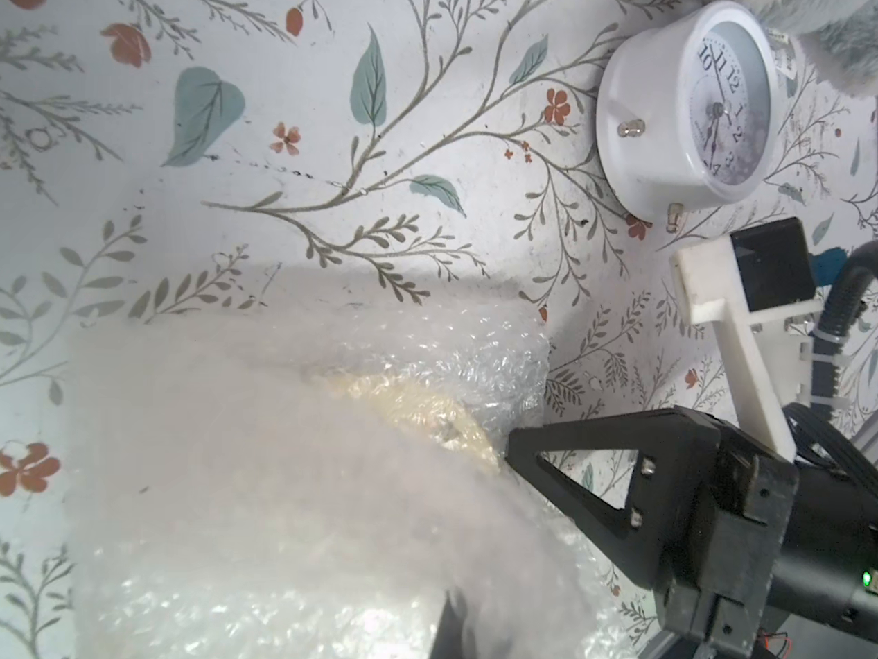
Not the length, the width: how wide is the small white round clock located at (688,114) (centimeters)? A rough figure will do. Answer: 9cm.
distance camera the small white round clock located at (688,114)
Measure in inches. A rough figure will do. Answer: 8in.
